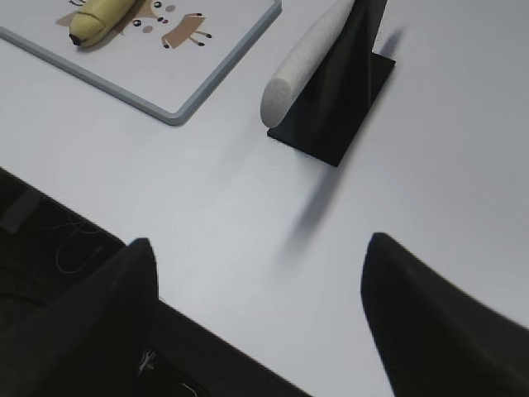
lateral correction for the banana - Left
sideways alignment to the board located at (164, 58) - 10.0 cm to the left
the banana above/below tool axis (wrist cam) - 5.1 cm up
